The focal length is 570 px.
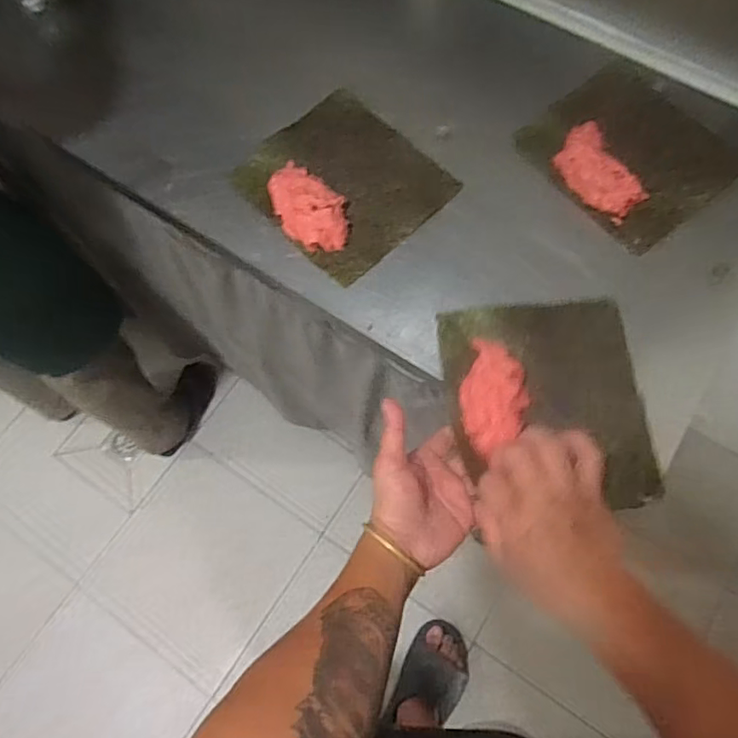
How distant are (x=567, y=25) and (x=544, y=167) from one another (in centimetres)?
22.9

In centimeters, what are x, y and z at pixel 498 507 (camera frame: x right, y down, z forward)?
(10.0, 10.7, 43.7)

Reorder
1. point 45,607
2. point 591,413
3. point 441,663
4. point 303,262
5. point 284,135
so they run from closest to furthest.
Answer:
point 591,413 < point 303,262 < point 284,135 < point 441,663 < point 45,607

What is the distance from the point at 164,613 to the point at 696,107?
1305 mm

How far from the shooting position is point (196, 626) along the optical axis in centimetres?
120.5

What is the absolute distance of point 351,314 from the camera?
58.5 cm

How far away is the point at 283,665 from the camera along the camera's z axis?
1.231 ft

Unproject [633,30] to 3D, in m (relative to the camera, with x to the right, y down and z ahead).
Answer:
(0.340, -0.436, 0.729)

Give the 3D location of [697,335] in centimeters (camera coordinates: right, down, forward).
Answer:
(32.1, -3.3, 55.4)

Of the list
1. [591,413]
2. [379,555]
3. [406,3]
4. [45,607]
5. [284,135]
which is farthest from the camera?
[45,607]

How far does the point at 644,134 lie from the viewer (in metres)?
0.641

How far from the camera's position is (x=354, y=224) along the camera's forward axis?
606 mm

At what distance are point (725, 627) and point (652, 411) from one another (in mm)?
996

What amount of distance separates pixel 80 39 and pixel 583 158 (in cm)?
68.0

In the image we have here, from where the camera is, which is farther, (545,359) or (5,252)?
(5,252)

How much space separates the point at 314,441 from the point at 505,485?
0.919 metres

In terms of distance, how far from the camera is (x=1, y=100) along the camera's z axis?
922mm

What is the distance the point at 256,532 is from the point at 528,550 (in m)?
0.976

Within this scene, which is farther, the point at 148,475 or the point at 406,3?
the point at 148,475

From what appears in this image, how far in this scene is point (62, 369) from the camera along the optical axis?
2.891 feet

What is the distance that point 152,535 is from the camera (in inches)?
50.73

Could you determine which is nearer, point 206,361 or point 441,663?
point 441,663

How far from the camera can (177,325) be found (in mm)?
1280
